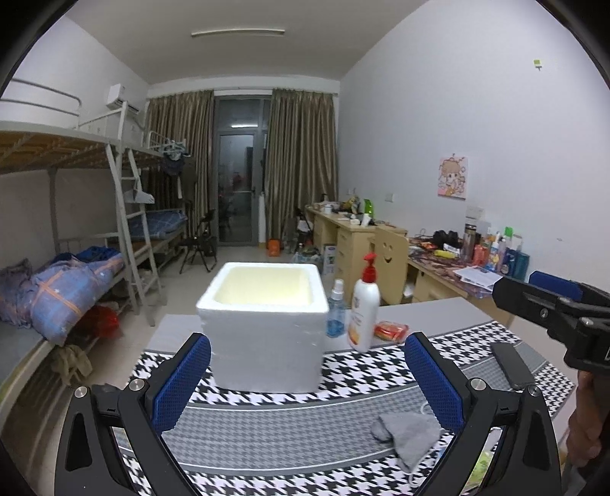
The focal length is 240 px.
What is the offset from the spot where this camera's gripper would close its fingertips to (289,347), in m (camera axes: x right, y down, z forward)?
(-0.023, 0.076, 0.172)

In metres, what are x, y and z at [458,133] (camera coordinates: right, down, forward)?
(1.077, -0.942, 1.218)

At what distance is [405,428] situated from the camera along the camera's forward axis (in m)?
0.23

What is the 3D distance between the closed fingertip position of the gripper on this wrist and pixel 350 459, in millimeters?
242

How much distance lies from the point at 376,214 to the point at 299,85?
2.67 meters

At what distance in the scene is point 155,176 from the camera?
306.9 centimetres

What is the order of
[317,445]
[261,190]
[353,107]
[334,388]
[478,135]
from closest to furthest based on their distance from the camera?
[317,445] → [334,388] → [478,135] → [353,107] → [261,190]

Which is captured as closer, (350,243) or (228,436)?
(228,436)

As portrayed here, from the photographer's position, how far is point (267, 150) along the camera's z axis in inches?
134.02

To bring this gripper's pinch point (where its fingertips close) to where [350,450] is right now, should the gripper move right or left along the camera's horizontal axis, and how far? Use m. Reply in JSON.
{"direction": "right", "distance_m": 0.059}

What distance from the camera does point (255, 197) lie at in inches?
148.32

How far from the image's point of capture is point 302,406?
31.4 cm

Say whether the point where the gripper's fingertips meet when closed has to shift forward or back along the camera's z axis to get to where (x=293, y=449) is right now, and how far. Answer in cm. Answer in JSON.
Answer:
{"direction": "forward", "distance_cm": 10.8}

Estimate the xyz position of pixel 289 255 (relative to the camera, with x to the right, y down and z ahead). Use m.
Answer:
(-0.256, -0.154, 3.545)

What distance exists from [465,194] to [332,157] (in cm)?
277.5

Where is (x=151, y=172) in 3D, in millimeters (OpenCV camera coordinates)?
(-2555, -1532, 3033)

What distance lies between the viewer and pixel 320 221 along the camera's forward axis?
2.89 metres

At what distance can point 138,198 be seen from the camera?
1.52 metres

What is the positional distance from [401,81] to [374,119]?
69.7 centimetres

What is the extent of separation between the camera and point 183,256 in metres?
3.22

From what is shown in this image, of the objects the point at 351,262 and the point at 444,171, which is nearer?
the point at 444,171

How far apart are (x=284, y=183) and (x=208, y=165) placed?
4.204 ft

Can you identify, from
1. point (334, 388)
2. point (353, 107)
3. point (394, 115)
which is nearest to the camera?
point (334, 388)

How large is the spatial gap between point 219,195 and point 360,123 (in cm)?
249.8

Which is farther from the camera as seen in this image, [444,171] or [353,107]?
[353,107]

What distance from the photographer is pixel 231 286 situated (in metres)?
0.40

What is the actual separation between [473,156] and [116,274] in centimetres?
270.8
